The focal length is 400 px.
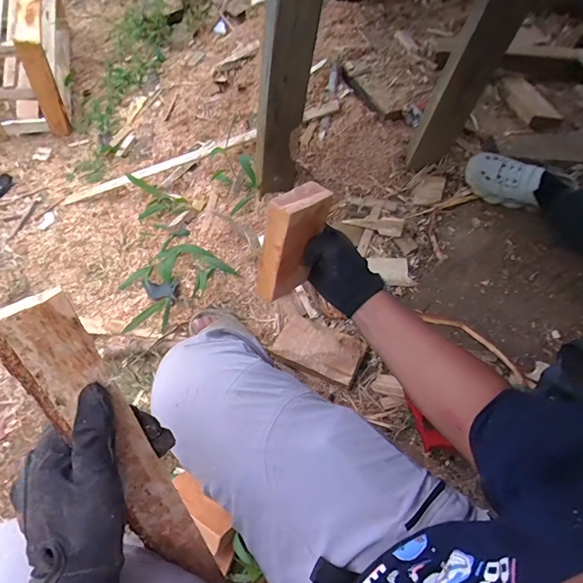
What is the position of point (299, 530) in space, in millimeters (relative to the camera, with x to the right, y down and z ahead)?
(9, 255, 427)

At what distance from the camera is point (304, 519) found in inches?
16.80

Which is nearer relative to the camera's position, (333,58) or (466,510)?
(466,510)

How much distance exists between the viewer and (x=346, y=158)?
46.01 inches

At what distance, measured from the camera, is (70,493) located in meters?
0.28

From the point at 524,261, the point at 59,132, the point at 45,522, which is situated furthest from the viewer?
the point at 59,132

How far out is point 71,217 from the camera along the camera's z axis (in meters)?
1.42

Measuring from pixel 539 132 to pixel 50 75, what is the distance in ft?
5.89

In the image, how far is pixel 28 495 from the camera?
0.926ft

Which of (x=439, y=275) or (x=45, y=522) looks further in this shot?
(x=439, y=275)

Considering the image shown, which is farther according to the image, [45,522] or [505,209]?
[505,209]

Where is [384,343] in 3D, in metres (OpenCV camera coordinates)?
(0.127, 0.071, 0.544)

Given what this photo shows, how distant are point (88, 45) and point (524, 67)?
2126mm

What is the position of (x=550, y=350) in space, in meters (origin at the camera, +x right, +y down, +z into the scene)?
(0.562, 0.129, 0.868)

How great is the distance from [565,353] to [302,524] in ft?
1.95

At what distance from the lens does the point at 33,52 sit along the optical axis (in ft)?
4.97

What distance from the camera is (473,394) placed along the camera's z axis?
0.49 metres

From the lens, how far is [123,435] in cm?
33.7

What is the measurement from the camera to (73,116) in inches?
72.03

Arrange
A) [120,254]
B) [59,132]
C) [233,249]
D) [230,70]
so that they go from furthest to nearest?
1. [59,132]
2. [230,70]
3. [120,254]
4. [233,249]

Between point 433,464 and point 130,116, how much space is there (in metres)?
1.73

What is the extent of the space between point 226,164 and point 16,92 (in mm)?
1044

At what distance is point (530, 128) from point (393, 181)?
48.5 cm
